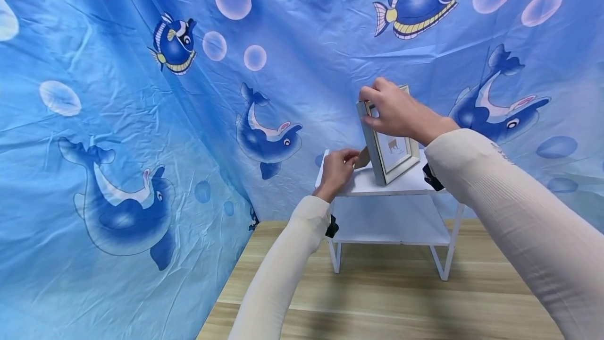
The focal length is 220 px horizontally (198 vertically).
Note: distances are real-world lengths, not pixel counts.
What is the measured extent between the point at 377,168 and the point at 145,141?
533mm

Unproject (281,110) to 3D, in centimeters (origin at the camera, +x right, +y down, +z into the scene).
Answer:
(-7.3, -19.3, 63.9)

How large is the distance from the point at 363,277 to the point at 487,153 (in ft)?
1.718

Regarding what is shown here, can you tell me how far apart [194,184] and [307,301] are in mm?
484

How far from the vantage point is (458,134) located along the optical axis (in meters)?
0.264

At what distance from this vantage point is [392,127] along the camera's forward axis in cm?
33.6

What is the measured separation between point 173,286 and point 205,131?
1.697 feet

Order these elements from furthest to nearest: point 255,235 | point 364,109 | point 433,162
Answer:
point 255,235 > point 364,109 > point 433,162

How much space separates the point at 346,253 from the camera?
0.711 meters

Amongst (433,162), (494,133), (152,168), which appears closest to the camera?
(433,162)

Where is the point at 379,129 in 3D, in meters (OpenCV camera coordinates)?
(0.117, -0.073, 0.356)

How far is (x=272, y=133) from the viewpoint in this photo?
696mm

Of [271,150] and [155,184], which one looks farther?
[271,150]

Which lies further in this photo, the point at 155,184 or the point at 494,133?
the point at 494,133

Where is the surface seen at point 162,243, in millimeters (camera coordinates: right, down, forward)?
(-341, 193, 518)

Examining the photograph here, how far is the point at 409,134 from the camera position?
32.1 centimetres

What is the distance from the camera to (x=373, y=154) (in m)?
0.442

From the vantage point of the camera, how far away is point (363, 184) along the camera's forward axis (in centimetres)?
49.4

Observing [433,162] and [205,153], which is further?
[205,153]

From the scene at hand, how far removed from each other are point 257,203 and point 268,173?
0.177 meters

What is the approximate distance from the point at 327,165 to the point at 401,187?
16.2 cm

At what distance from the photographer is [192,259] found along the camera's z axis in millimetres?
601

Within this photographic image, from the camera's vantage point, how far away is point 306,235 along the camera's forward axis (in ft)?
1.150
